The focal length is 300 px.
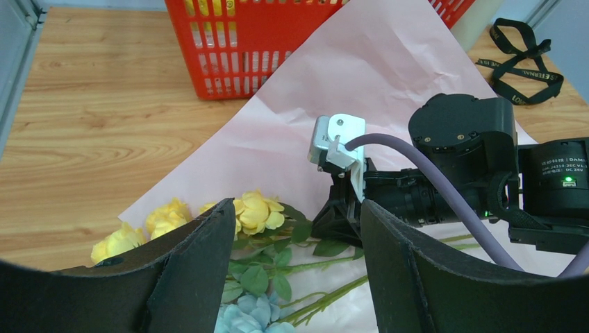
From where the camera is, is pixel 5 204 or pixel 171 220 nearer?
pixel 171 220

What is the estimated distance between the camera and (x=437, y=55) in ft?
1.39

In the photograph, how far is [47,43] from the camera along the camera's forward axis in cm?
50.1

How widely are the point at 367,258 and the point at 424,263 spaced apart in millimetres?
58

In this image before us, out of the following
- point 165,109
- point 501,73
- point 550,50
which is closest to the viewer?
point 165,109

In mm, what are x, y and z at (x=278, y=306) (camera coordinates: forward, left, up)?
(337, 24, -154)

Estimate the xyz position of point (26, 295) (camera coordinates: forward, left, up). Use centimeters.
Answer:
(3.7, 3.5, -1.6)

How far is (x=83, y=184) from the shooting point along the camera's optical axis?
392 millimetres

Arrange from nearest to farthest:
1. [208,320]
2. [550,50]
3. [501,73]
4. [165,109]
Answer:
[208,320] < [165,109] < [501,73] < [550,50]

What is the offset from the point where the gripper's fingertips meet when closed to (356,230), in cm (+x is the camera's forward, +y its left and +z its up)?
(15.7, -5.9, -4.5)

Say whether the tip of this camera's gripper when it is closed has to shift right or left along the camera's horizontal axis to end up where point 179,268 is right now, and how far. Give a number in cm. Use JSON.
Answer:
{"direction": "left", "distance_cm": 3.0}

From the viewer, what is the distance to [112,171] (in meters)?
0.41

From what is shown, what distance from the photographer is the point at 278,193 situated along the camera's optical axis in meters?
0.43

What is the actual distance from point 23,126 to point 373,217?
20.45 inches

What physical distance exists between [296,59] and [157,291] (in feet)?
1.37

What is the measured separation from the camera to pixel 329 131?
25.6 centimetres

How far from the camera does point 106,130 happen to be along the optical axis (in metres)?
0.44

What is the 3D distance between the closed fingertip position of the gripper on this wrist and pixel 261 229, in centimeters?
19.7

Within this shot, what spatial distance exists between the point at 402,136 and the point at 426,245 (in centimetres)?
46.1

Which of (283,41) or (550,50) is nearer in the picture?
(283,41)

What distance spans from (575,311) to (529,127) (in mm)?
717

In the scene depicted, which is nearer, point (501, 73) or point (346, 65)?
point (346, 65)

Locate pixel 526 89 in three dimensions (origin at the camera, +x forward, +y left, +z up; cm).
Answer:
(66.7, -51.0, 18.1)

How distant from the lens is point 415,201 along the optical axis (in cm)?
27.4

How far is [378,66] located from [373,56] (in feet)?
0.06

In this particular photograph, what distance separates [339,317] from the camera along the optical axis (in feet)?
1.19

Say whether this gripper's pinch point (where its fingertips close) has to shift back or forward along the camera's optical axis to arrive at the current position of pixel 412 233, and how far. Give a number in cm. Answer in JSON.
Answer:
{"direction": "back", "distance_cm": 4.7}
